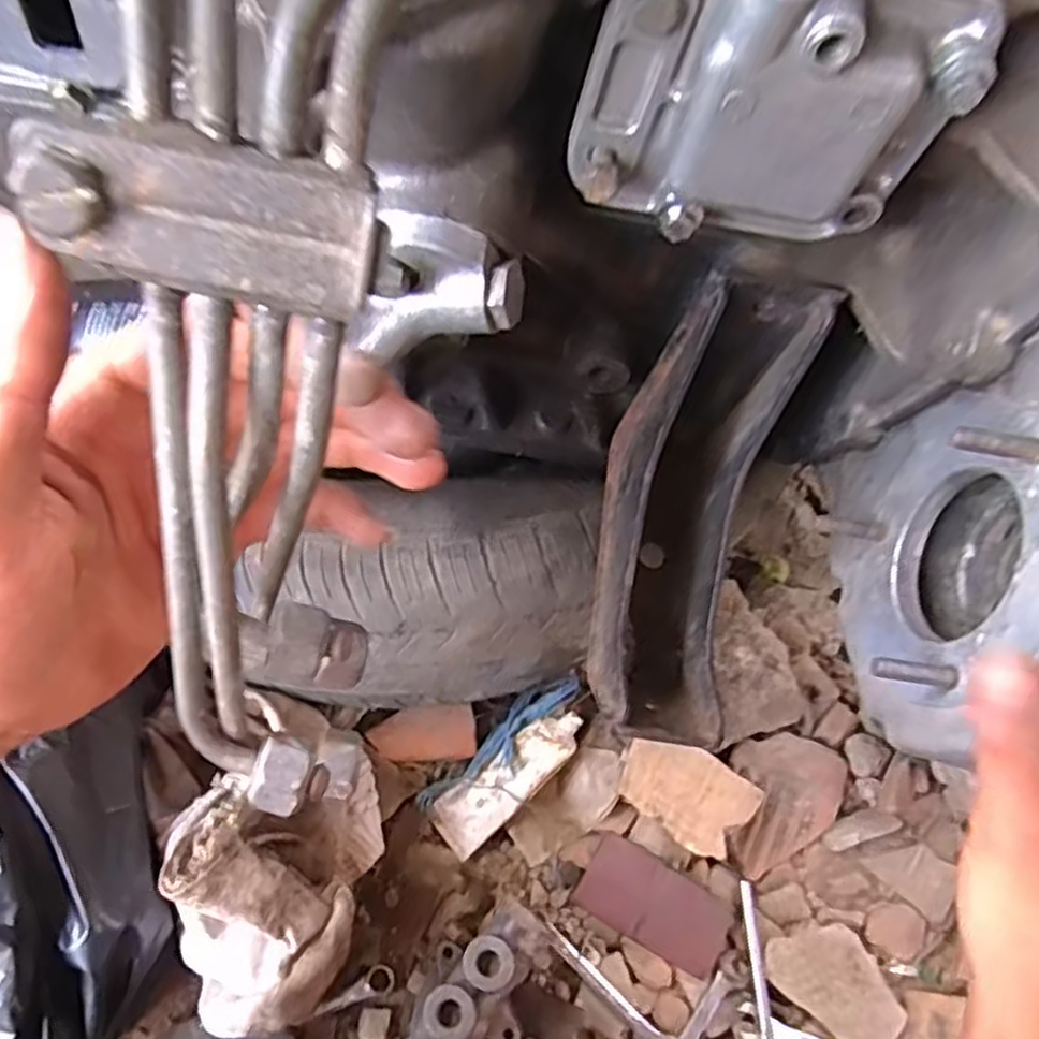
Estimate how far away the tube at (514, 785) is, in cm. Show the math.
Endpoints: (442, 838), (575, 713)
Actual span ≈ 12.9 cm
Span in the image = √((575 - 442)² + (838 - 713)²) = 183 px
Focal length ≈ 800 px
Depth = focal length × actual span / span in the image = 800 × 12.9 / 183 = 56.4 cm
